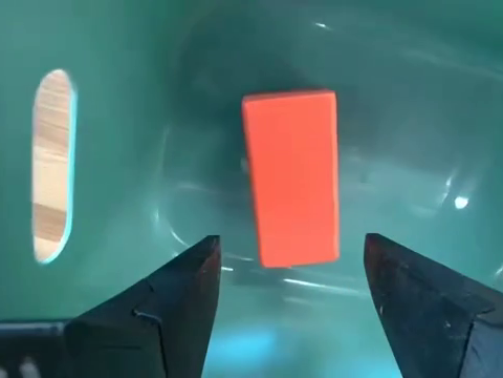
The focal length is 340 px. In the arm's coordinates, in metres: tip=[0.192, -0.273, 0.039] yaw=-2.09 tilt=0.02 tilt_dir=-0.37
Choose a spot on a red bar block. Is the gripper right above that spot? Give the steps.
Red bar block: at (289, 180)
Spot straight below the gripper: (293, 229)
Gap right in the picture ≈ -0.001 m
Gap up in the picture ≈ 0.019 m
Picture right, in the arm's axes = (cos(yaw), sin(yaw)) = (cos(-2.09), sin(-2.09)) = (-0.496, -0.868)
Picture up, in the arm's axes = (-sin(yaw), cos(yaw)) = (0.868, -0.496)
Move = gap right · picture right + gap up · picture up = -0.001 · (-0.496, -0.868) + 0.019 · (0.868, -0.496) = (0.017, -0.009) m
Goal = tip + move = (0.192, -0.273) + (0.017, -0.009) = (0.209, -0.282) m
Distance to move = √(0.017² + (-0.009)²) = 0.019 m
Lined up (within 0.02 m)? 0.019 < 0.02, so yes
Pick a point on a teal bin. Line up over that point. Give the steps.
Teal bin: at (5, 158)
Spot straight below the gripper: (293, 229)
Gap right in the picture ≈ -0.060 m
Gap up in the picture ≈ 0.037 m
Picture right, in the arm's axes = (cos(yaw), sin(yaw)) = (cos(-2.09), sin(-2.09)) = (-0.496, -0.868)
Picture up, in the arm's axes = (-sin(yaw), cos(yaw)) = (0.868, -0.496)
Move = gap right · picture right + gap up · picture up = -0.060 · (-0.496, -0.868) + 0.037 · (0.868, -0.496) = (0.062, 0.034) m
Goal = tip + move = (0.192, -0.273) + (0.062, 0.034) = (0.254, -0.239) m
Distance to move = √(0.062² + 0.034²) = 0.071 m
Lined up before the move (within 0.02 m)? 0.071 ≥ 0.02, so no
